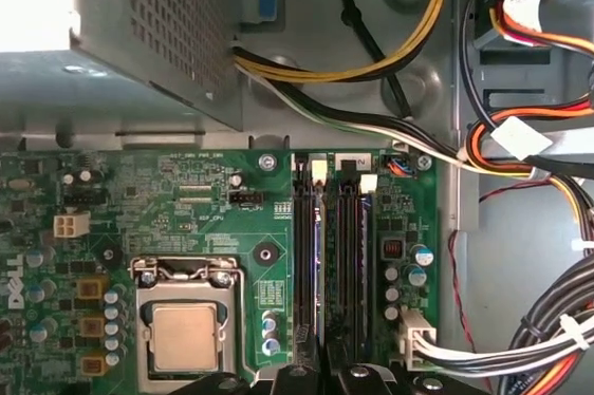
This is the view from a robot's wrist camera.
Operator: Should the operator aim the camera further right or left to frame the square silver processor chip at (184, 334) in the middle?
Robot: Left.
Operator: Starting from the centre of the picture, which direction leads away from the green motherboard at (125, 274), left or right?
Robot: Right.
